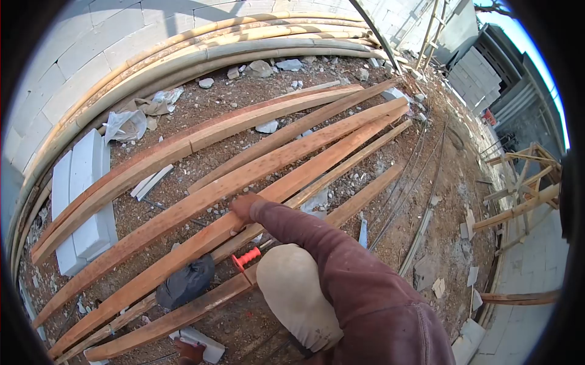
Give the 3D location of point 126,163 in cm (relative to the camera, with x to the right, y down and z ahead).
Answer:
(-57.2, -11.6, 47.0)

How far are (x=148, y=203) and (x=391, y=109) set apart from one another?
132.9cm

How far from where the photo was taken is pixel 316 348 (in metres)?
0.31

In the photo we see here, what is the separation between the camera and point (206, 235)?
20.87 inches

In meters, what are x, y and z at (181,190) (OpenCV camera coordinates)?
(-0.428, -0.022, 0.663)

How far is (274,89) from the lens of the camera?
93.0cm

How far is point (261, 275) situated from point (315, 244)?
116mm

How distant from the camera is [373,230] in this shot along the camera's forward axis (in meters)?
0.80

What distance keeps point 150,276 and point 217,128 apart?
572mm

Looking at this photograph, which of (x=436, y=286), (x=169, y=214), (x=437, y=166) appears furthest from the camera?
(x=437, y=166)

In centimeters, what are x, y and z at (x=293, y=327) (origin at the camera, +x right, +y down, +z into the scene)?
(1.0, 25.7, 30.1)

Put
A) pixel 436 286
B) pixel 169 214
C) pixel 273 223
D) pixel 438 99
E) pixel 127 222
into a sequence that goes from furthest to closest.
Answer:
1. pixel 438 99
2. pixel 436 286
3. pixel 127 222
4. pixel 169 214
5. pixel 273 223

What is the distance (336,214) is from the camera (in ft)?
2.29

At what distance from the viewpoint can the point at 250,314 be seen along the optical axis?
0.57 metres

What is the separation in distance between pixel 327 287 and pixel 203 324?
22.20 inches

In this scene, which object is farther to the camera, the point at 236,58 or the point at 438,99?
the point at 438,99

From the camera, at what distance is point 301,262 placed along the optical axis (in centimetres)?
30.8

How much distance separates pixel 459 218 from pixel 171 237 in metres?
1.81

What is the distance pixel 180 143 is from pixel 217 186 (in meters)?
0.20

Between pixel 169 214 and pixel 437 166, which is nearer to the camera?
pixel 169 214

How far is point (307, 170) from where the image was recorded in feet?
2.21

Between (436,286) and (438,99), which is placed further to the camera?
(438,99)

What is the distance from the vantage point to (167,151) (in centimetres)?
52.4
